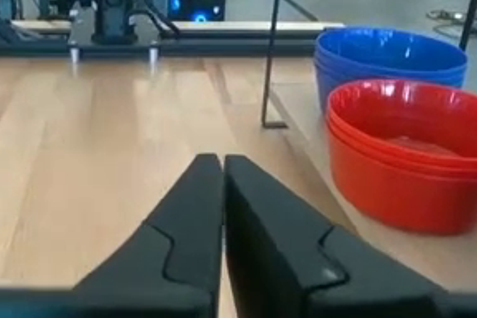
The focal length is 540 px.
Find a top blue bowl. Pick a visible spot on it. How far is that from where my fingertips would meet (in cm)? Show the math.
Where the fingertips would meet: at (229, 198), depth ≈ 10.9 cm
Top blue bowl: at (396, 52), depth ≈ 50.8 cm
Ahead = object depth − fingertip depth = 50.8 − 10.9 = 39.9 cm
Right of the fingertips ≈ 19.7 cm
Down from the fingertips ≈ -7.0 cm
Straight-line distance = √(ahead² + right² + down²) = √(39.9² + 19.7² + (-7.0)²) = 45.0 cm
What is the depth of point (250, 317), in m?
0.08
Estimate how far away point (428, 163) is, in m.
0.32
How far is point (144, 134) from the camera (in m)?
0.59
